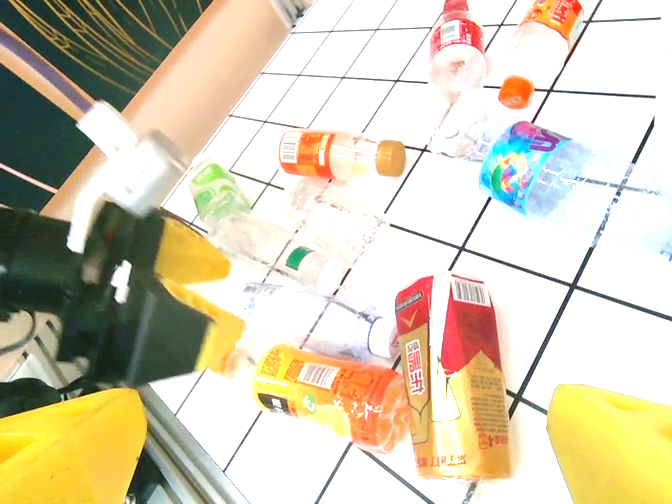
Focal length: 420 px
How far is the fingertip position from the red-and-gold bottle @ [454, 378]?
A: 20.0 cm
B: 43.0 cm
A: 20.0 cm
